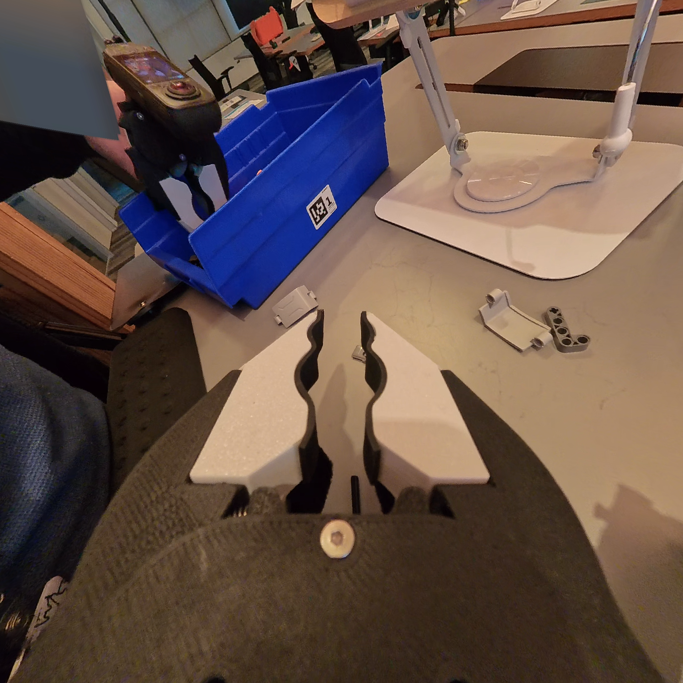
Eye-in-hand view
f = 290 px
Is the point at (520, 460) further away from the camera than the point at (359, 107)? Answer yes or no.
no
Compare the point at (25, 207) with the point at (520, 184): which one is closer to the camera?
point at (520, 184)
Determine the additional camera distance of the point at (14, 145) over the point at (649, 36). In m, please. Leave out the unit.
0.111
distance from the point at (25, 207) to the point at (359, 107) (m)? Leave out the unit.
4.718
How far away does the point at (659, 114) sit from the point where this was shot (m)? Leave out the unit.
0.259
How far is the point at (520, 460) from the point at (649, 36) (m)? Leave out the unit.
0.251
